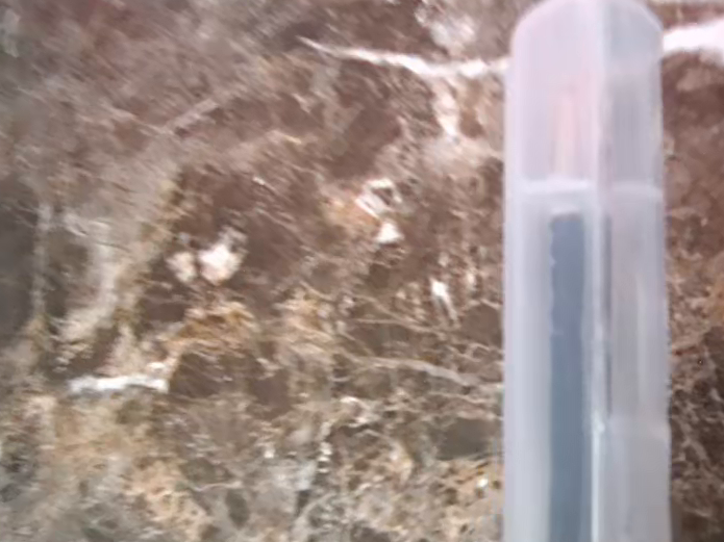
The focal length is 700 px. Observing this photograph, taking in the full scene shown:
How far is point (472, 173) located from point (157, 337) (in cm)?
10.9

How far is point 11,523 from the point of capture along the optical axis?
0.257m

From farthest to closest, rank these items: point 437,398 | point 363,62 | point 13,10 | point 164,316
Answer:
point 13,10
point 164,316
point 363,62
point 437,398

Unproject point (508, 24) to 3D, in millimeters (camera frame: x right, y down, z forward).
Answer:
(36, -56, 170)

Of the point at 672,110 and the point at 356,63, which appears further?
the point at 356,63

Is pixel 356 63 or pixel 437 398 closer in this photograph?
pixel 437 398

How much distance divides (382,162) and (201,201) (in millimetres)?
63

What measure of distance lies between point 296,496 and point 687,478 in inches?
3.97

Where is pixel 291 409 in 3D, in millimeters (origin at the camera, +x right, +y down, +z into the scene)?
(-16, 34, 193)

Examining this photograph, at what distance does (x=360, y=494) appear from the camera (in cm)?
17.5

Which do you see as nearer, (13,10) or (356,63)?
(356,63)

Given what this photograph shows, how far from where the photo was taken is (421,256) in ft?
0.576

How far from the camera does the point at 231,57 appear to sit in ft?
0.751

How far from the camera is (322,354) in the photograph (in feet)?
0.623

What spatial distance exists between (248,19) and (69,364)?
11.4 cm

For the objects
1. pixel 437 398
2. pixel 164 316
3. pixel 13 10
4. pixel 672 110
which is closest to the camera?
pixel 672 110

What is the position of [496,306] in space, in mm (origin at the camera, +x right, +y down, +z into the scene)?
(31, 8, 160)

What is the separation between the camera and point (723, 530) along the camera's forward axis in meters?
0.119

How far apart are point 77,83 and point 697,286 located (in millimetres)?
219

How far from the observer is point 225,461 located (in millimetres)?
205

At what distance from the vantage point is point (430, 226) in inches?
6.88

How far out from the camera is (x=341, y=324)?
18.8 cm

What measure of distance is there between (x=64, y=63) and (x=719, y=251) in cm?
23.1
